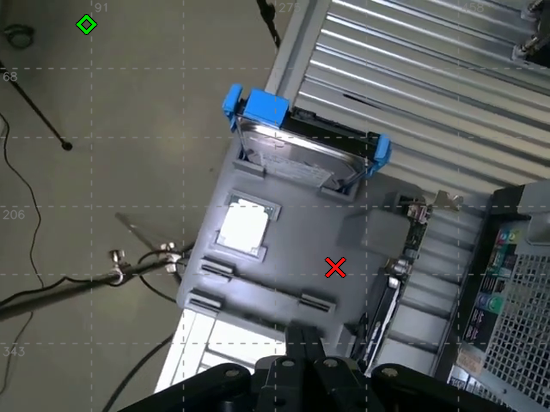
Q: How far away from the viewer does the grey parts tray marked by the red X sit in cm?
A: about 36.3 centimetres
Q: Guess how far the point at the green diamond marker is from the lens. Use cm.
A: about 132.1 centimetres
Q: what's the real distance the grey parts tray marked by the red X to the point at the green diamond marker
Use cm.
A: about 148.5 centimetres
